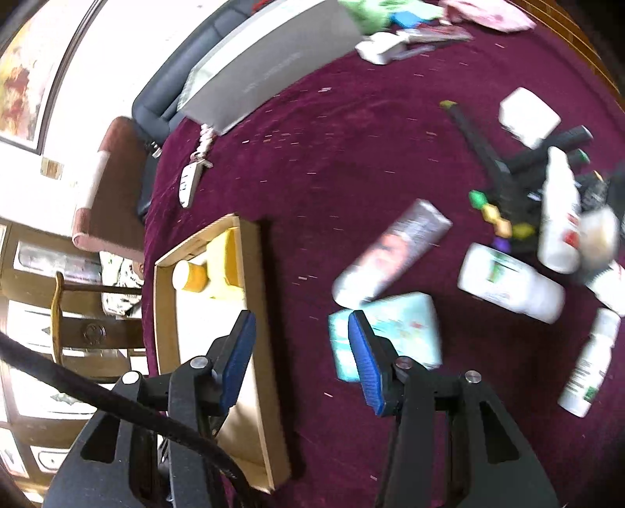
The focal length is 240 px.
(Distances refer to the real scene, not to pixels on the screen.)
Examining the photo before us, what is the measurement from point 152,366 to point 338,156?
45.0 cm

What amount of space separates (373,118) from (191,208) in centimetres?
29.8

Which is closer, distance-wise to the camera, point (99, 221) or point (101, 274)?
point (99, 221)

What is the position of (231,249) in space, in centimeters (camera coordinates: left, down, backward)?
(7.8, -1.2, -24.9)

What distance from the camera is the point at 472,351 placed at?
133 millimetres

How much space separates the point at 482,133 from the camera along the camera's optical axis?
14.8 centimetres

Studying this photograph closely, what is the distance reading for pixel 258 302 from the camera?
23.0 centimetres

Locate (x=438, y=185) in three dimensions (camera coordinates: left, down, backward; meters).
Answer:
(-0.109, -0.061, -0.168)

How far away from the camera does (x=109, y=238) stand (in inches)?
38.56

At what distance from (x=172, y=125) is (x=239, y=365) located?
147.5 centimetres

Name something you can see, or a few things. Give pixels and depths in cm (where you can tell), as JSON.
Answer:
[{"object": "dark tube", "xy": [480, 144], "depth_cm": 13.9}, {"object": "white box", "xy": [529, 115]}, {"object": "pale blue packet", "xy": [399, 328], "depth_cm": 15.3}, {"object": "chair", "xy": [90, 332]}, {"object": "grey box", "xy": [270, 63], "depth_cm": 24.9}, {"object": "remote", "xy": [190, 182], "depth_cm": 35.0}]

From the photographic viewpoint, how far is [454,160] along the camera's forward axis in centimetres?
16.1

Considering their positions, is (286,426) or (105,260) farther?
(105,260)

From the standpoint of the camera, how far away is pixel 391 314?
0.517ft

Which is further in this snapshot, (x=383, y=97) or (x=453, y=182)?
(x=383, y=97)

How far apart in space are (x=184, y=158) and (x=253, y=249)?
327mm

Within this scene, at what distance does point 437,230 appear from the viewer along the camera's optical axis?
16.3 centimetres

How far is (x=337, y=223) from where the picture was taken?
0.211 meters
